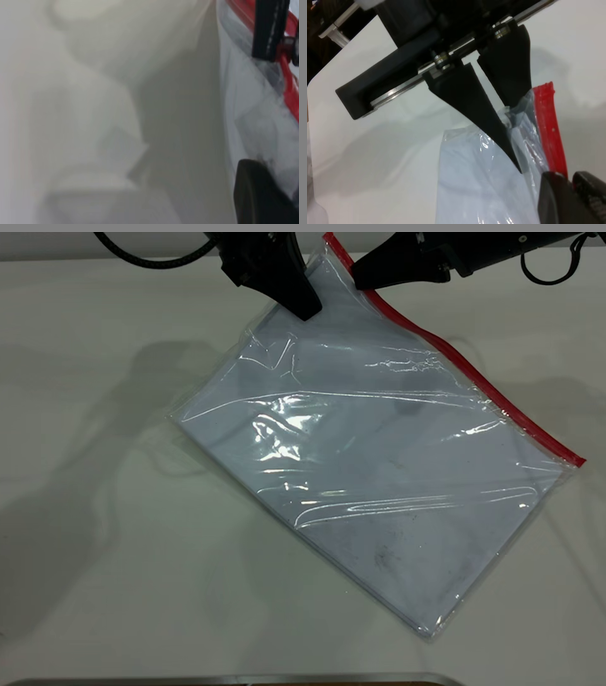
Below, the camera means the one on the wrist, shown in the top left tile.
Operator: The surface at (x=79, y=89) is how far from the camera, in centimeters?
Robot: 25 cm
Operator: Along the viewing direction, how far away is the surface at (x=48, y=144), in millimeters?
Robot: 230 mm
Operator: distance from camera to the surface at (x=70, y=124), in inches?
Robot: 9 in
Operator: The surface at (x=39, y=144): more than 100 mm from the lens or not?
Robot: Yes
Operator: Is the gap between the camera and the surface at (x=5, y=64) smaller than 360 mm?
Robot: Yes
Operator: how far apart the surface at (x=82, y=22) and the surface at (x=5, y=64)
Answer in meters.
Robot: 0.08 m
